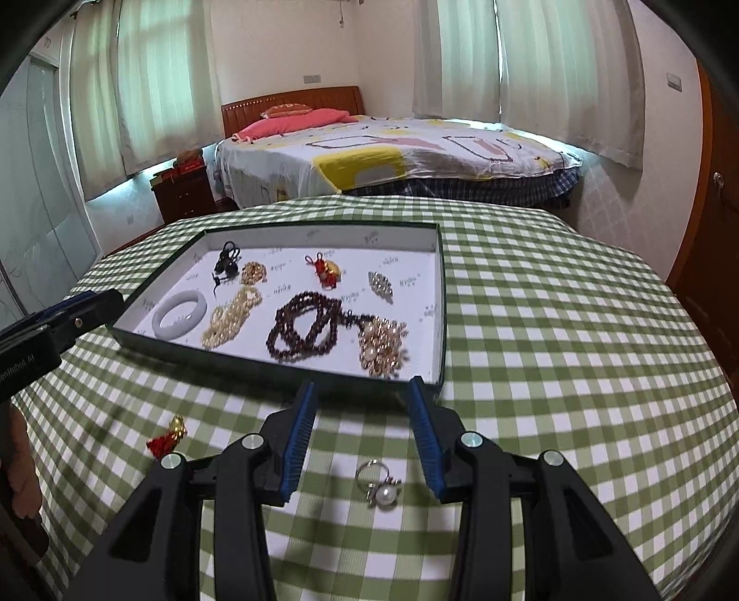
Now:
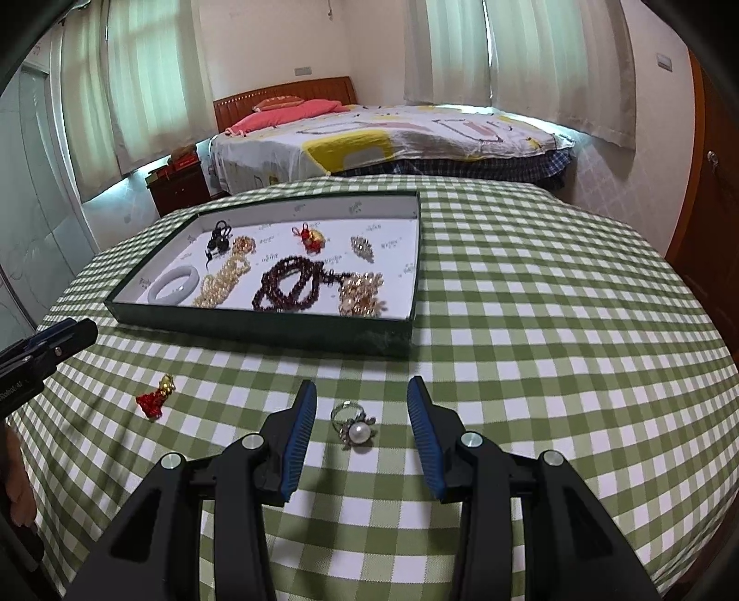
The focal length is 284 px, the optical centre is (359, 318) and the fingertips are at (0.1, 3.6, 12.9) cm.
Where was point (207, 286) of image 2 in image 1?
[216, 320]
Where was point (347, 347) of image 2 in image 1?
[369, 401]
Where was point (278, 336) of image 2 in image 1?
[297, 387]
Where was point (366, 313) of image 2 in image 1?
[390, 365]
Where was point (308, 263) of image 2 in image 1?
[325, 301]
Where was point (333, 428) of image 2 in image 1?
[358, 487]
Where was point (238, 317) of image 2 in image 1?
[254, 367]
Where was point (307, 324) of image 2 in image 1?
[331, 381]
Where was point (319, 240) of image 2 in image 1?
[335, 273]
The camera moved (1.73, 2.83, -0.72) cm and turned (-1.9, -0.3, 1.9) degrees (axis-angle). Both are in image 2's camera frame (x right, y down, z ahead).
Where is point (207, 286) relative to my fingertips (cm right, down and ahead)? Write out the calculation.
In image 1: (216, 320)
Lens distortion: too large to triangulate
Estimated depth: about 25.0 cm
Right of the camera: about -15.1 cm
Down from the camera: about -3.1 cm
Offset = (right, down, depth) - fingertips = (-15.1, -3.1, 25.0) - (0.1, 3.6, 12.9) = (-15.2, -6.7, 12.1) cm
Would the fingertips close on that exact spot? no
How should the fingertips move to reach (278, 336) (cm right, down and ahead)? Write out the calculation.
In image 1: (297, 387)
Lens distortion: small
With the camera's turn undone = (297, 387) rotated by (1.9, 0.3, -1.9) degrees = (301, 379)
Parallax in y = 379 - 336 = 43 px
Pixels from centre = 379 - 318 = 61 px
Depth = (focal length * move down - pixels from centre * move ahead) / parallax = (284 * 2.83 - 61 * (-0.72)) / 43 = (803.72 - (-43.92)) / 43 = 847.64 / 43 = 19.7 cm
Right of the camera: about -5.8 cm
Down from the camera: about 1.3 cm
Offset = (right, down, depth) - fingertips = (-5.8, 1.3, 19.7) - (0.1, 3.6, 12.9) = (-5.9, -2.3, 6.8) cm
Would the fingertips close on that exact spot? no
